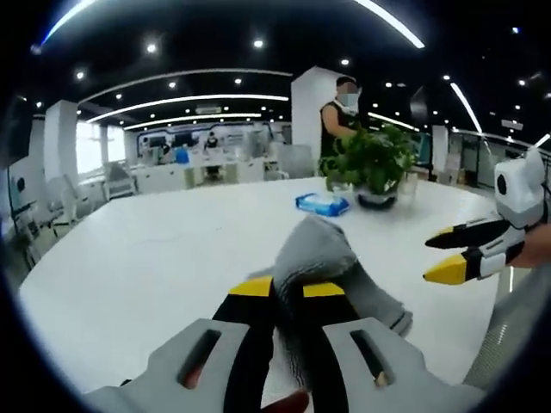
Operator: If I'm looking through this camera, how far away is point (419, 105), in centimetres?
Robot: Around 129.3 cm.
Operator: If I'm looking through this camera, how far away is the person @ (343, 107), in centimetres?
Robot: Around 148.7 cm.
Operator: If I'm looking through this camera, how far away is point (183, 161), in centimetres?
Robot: Around 284.0 cm.
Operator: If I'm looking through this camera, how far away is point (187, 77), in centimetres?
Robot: Around 302.1 cm.
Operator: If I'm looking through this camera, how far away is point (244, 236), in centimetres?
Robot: Around 44.8 cm.
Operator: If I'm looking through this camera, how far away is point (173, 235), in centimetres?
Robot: Around 43.0 cm.
